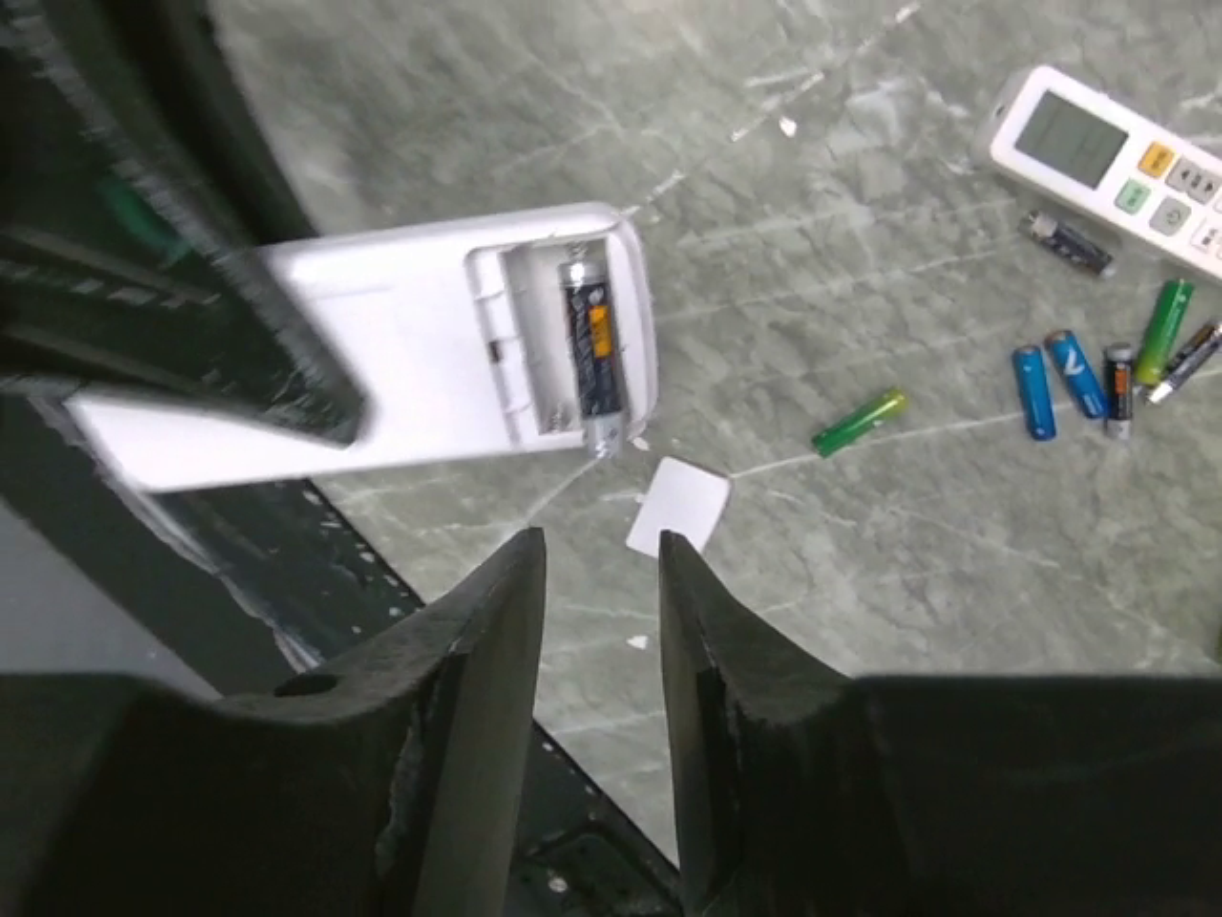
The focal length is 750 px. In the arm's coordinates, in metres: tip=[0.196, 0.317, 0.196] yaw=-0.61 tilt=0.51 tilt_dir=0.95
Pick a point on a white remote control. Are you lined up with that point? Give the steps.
White remote control: pixel (1062, 138)
Spot straight below the gripper: (615, 345)
Gap right in the picture ≈ 0.167 m
Gap up in the picture ≈ 0.082 m
Picture right, in the arm's axes = (cos(yaw), sin(yaw)) = (cos(-0.61), sin(-0.61)) = (0.820, -0.573)
Picture up, in the arm's axes = (-sin(yaw), cos(yaw)) = (0.573, 0.820)
Move = gap right × picture right + gap up × picture up = 0.167 × (0.820, -0.573) + 0.082 × (0.573, 0.820) = (0.184, -0.028) m
Target = tip + move = (0.196, 0.317) + (0.184, -0.028) = (0.380, 0.289) m
Length of the move = √(0.184² + (-0.028)²) = 0.186 m
Lined up (within 0.02 m)? 0.186 ≥ 0.02, so no
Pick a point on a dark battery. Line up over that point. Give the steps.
Dark battery: pixel (583, 276)
Spot straight below the gripper: (615, 345)
Gap right in the picture ≈ -0.003 m
Gap up in the picture ≈ 0.049 m
Picture right, in the arm's axes = (cos(yaw), sin(yaw)) = (cos(-0.61), sin(-0.61)) = (0.820, -0.573)
Picture up, in the arm's axes = (-sin(yaw), cos(yaw)) = (0.573, 0.820)
Move = gap right × picture right + gap up × picture up = -0.003 × (0.820, -0.573) + 0.049 × (0.573, 0.820) = (0.026, 0.042) m
Target = tip + move = (0.196, 0.317) + (0.026, 0.042) = (0.222, 0.359) m
Length of the move = √(0.026² + 0.042²) = 0.049 m
Lined up already (within 0.02 m)? 0.049 ≥ 0.02, so no
